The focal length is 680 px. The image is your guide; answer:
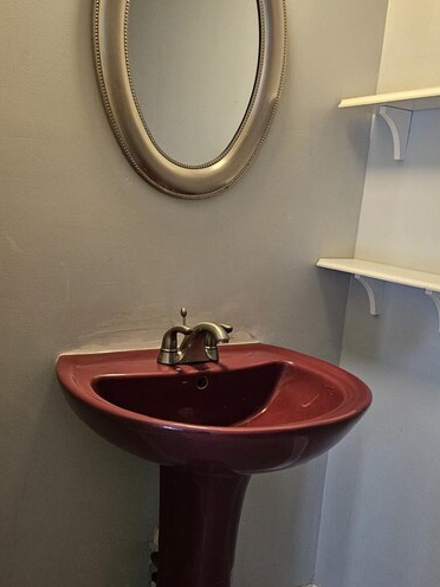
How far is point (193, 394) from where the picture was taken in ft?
4.55

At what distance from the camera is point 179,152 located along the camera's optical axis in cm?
140

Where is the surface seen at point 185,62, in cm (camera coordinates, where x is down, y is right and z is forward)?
(-45, -7, 140)

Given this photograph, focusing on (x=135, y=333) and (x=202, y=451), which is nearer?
(x=202, y=451)

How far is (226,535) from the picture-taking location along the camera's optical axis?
1341 mm

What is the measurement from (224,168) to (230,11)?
1.01ft

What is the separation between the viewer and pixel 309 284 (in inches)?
65.8

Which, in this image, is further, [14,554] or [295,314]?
[295,314]

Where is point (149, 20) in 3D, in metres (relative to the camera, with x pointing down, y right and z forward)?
(-0.51, -0.13, 1.34)

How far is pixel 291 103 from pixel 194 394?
0.68 m

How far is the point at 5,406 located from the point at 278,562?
903 mm

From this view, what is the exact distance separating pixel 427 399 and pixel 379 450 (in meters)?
0.21

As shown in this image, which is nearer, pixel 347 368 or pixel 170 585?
pixel 170 585

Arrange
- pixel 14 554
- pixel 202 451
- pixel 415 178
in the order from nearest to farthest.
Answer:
pixel 202 451 → pixel 14 554 → pixel 415 178

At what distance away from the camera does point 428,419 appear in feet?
5.04

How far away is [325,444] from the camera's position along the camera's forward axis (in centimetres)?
113

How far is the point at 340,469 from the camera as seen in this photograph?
1770 millimetres

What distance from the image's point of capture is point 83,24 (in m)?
1.27

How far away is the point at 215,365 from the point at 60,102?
583 millimetres

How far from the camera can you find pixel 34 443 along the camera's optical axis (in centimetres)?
133

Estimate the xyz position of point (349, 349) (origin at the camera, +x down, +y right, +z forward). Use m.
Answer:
(0.15, 0.34, 1.75)

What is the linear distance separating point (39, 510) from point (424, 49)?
4.25 ft

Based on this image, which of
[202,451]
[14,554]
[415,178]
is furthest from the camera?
[415,178]
